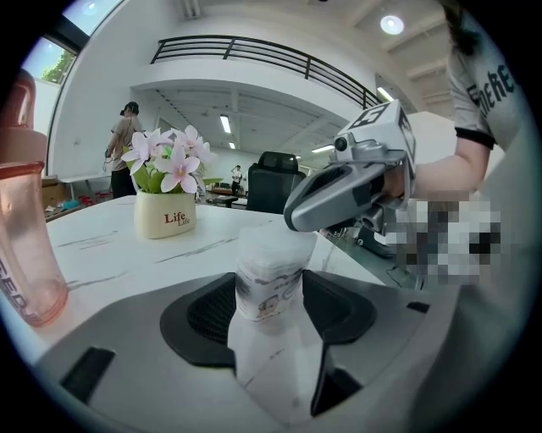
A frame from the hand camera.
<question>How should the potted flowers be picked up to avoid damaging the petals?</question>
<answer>Grip the pot, not the blooms.</answer>
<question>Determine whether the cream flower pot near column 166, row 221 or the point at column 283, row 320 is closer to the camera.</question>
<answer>The point at column 283, row 320.</answer>
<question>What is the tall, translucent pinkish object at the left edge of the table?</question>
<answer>It is a plastic drink bottle.</answer>
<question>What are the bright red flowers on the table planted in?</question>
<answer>The flowers are pale pink, not red; they're in a pot.</answer>
